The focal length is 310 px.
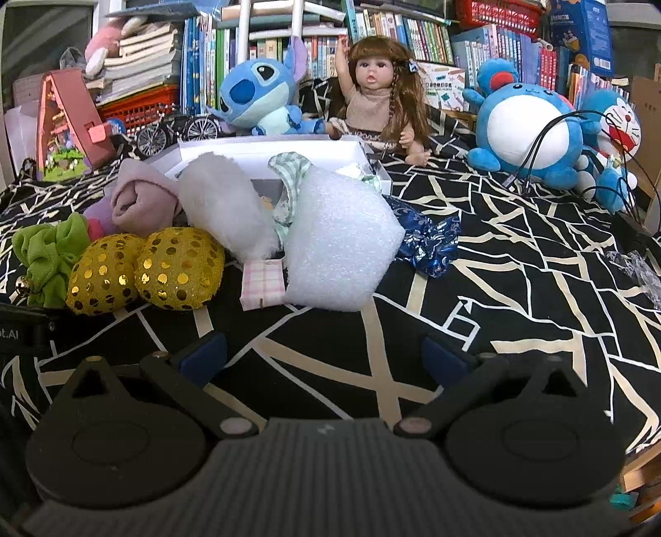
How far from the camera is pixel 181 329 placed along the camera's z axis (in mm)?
159

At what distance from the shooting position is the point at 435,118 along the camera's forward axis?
0.545 metres

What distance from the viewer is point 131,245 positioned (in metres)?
0.169

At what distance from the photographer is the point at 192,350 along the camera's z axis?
0.348ft

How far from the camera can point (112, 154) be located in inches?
21.21

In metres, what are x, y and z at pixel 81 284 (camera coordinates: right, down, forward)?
(-0.147, 0.012, 0.141)

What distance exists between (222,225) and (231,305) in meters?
0.048

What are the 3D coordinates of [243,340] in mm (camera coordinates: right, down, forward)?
(-44, 40, 156)

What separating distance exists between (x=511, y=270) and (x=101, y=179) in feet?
1.934

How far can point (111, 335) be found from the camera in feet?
0.492

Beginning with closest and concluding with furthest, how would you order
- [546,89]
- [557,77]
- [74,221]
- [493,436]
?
[493,436]
[74,221]
[546,89]
[557,77]

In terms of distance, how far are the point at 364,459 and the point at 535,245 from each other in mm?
289

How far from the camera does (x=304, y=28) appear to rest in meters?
0.486

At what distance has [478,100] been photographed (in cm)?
46.4

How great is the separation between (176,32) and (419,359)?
75.1cm

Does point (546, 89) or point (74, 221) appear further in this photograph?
point (546, 89)

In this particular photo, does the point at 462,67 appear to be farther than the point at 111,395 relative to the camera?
Yes
